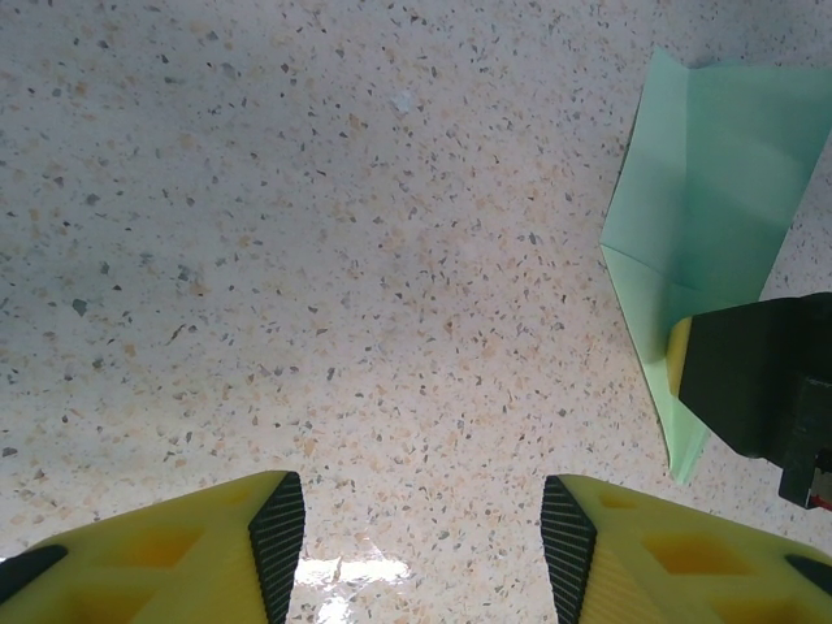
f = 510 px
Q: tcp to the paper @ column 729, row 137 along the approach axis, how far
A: 7.8 inches along the approach axis.
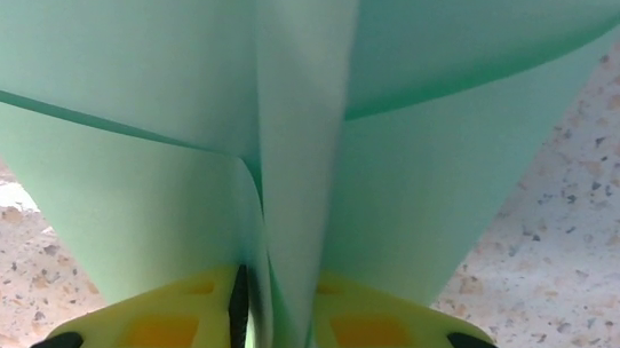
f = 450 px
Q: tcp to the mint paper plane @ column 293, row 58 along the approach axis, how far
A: 0.3 inches along the approach axis.
